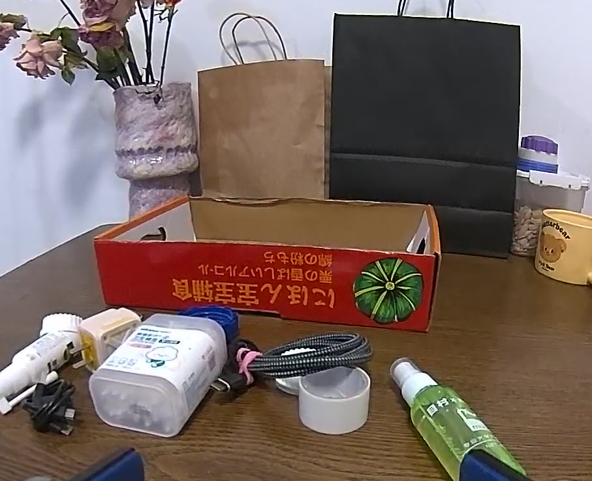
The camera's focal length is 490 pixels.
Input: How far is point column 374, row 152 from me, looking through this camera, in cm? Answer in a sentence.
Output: The camera sees point column 374, row 152 at a depth of 64.5 centimeters.
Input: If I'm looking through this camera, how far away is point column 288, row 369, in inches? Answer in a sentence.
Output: In camera coordinates, point column 288, row 369 has a depth of 11.5 inches.
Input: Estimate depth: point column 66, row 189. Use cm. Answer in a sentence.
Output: The camera sees point column 66, row 189 at a depth of 90.1 centimeters.
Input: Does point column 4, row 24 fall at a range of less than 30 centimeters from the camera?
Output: no
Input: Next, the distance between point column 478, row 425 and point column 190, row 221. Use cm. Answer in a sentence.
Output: Measured in 3D, the distance from point column 478, row 425 to point column 190, row 221 is 51.8 centimeters.
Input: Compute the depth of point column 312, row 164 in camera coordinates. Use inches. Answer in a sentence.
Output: Relative to the camera, point column 312, row 164 sits at a depth of 28.0 inches.
